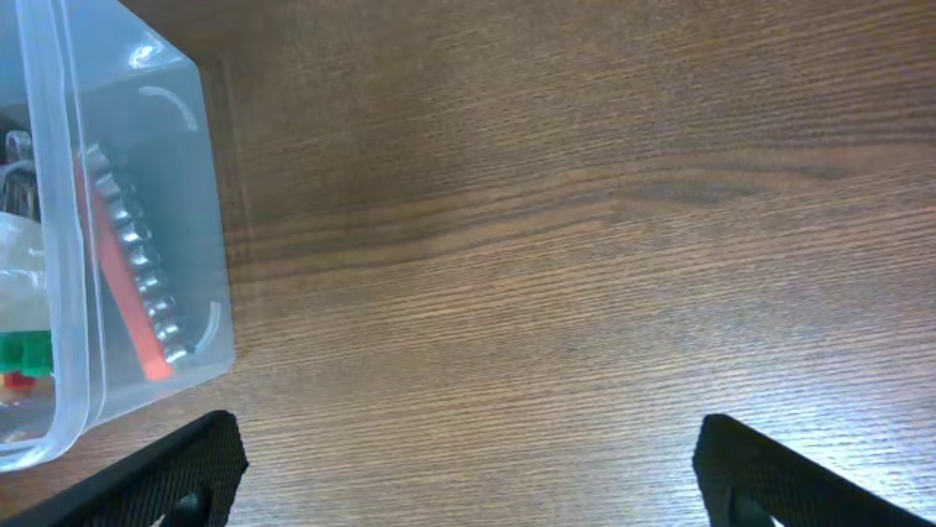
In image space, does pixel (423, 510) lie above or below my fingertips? below
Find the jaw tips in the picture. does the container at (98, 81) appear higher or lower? higher
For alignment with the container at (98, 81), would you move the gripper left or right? left
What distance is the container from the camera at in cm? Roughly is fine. 25 centimetres
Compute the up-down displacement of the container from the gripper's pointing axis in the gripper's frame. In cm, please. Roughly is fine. up by 5 centimetres
